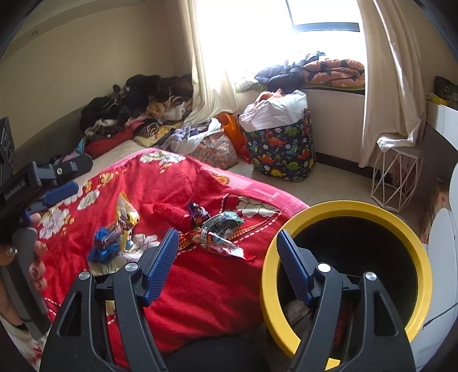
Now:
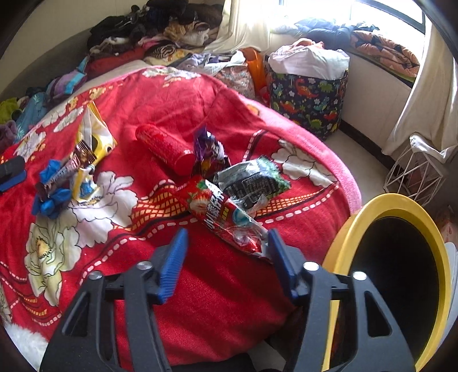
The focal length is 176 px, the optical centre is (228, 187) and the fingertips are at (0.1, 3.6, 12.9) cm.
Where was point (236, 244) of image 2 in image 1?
[217, 252]
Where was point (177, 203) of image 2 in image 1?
[185, 241]
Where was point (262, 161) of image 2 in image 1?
[227, 212]
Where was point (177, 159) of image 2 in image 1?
[181, 220]
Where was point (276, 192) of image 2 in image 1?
[236, 226]
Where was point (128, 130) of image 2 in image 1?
[146, 208]
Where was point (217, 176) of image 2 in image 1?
[203, 224]
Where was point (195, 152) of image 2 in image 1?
[190, 214]
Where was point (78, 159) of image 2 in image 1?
[121, 226]
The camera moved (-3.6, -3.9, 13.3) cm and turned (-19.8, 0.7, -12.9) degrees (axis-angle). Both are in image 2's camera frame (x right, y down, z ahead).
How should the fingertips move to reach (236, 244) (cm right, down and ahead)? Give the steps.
In image 1: (217, 252)
Lens distortion: small
Without the rotation = (217, 252) rotated by (19.8, -0.7, 12.9) degrees = (209, 185)
Shift in y = 185 − 244 = -59 px
Pixels from centre = 185 − 187 = -2 px
Depth = (focal length × move down − pixels from centre × move ahead) ÷ shift = (176 × (-3.9) − (-2) × 13.3) ÷ (-59) = (-686.4 − (-26.6)) ÷ (-59) = -659.8 ÷ (-59) = 11.2 cm
Right of the camera = (x − centre x) × depth ÷ focal length = (236 − 228) × 11.2 ÷ 176 = 0.5 cm
Down from the camera = (y − centre y) × depth ÷ focal length = (244 − 187) × 11.2 ÷ 176 = 3.6 cm
Offset = (right, down, depth) − fingertips = (0.5, 3.6, 11.2) − (0.1, 3.6, 12.9) = (0.4, 0.0, -1.7) cm
If I closed now, would that point be between the fingertips? yes
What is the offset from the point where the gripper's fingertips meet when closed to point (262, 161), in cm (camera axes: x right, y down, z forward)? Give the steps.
In image 1: (227, 212)
Lens distortion: small
Without the rotation = (227, 212) rotated by (19.8, -0.7, 12.9) degrees = (226, 150)
Shift in x = 226 − 262 = -36 px
Pixels from centre = 226 − 228 = -2 px
Depth = (focal length × move right − pixels from centre × move ahead) ÷ shift = (176 × (-3.6) − (-2) × 13.3) ÷ (-36) = (-633.6 − (-26.6)) ÷ (-36) = -607 ÷ (-36) = 16.9 cm
Right of the camera ≈ 3.4 cm
Down from the camera ≈ -2.6 cm
Offset = (right, down, depth) − fingertips = (3.4, -2.6, 16.9) − (0.1, 3.6, 12.9) = (3.3, -6.2, 4.0) cm
If I closed now, would that point be between the fingertips? no
